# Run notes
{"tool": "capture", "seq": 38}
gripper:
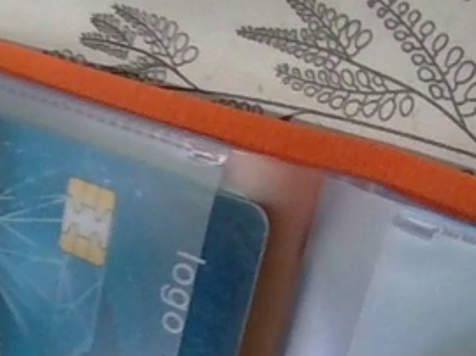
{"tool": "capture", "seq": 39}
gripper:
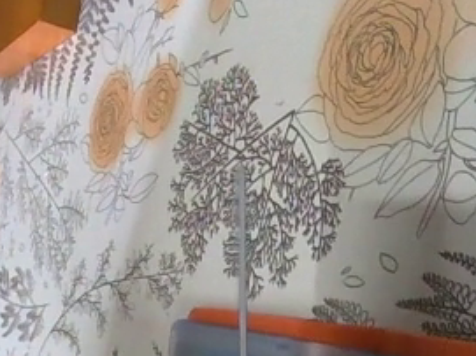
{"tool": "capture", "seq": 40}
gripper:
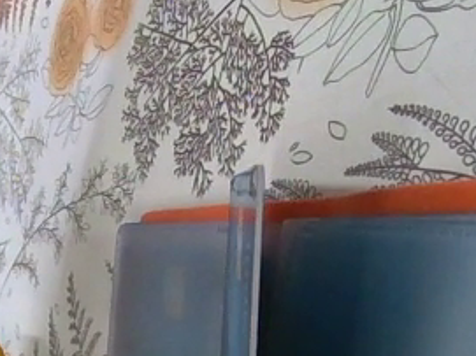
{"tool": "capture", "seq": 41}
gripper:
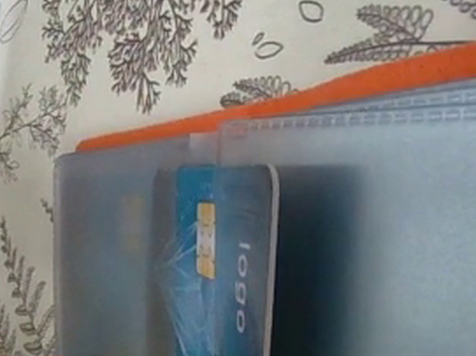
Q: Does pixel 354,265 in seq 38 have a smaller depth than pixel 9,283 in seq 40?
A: Yes.
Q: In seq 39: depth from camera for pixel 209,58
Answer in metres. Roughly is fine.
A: 0.22 m.
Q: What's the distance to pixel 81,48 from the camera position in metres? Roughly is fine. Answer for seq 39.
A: 0.32 m.
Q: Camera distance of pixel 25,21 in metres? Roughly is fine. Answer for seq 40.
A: 0.32 m.
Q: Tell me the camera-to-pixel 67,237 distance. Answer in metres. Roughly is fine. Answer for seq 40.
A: 0.23 m.
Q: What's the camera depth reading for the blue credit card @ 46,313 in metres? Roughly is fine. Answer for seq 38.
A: 0.11 m.
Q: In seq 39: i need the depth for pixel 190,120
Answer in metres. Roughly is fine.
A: 0.22 m.
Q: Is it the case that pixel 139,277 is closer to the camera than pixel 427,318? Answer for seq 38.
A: No.
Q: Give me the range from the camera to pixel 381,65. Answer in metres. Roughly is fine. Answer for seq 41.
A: 0.10 m.
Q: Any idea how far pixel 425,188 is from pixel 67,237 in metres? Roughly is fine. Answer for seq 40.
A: 0.16 m.
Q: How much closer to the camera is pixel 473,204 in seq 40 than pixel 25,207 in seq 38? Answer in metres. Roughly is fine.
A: 0.02 m.
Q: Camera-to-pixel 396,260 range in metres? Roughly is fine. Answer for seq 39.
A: 0.14 m.
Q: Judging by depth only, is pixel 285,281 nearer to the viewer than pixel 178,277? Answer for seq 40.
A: Yes.
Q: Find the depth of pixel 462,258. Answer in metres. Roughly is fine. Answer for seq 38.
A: 0.08 m.
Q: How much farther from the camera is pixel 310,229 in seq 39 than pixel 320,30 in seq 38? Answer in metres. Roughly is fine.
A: 0.07 m.
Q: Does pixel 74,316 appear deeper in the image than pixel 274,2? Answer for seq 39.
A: Yes.
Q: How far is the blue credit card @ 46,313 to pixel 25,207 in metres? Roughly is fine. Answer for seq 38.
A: 0.02 m.
